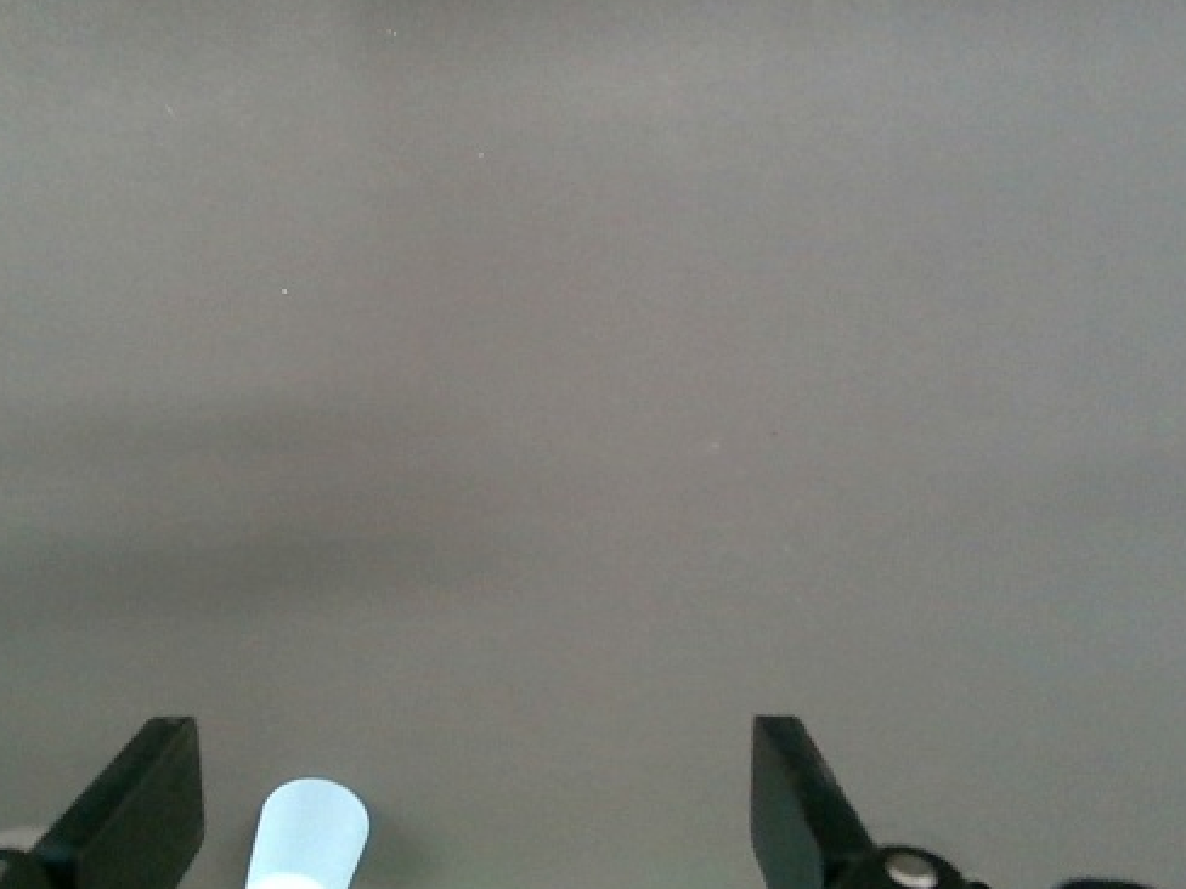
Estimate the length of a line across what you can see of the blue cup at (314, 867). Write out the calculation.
True size ≈ 6.7 cm
Edge pixels: (252, 852), (353, 877)
Apparent size = √((353 − 252)² + (877 − 852)²) = 104 px
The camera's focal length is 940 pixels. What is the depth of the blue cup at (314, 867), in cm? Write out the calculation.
Distance from the camera = focal length × true size ÷ apparent size = 940 × 6.7 ÷ 104 = 60.6 cm
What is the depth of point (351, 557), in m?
0.605
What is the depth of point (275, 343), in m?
0.564
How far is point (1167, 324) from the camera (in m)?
0.570
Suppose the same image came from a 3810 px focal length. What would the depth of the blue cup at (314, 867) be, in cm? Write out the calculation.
Distance from the camera = focal length × true size ÷ apparent size = 3810 × 6.7 ÷ 104 = 245.5 cm
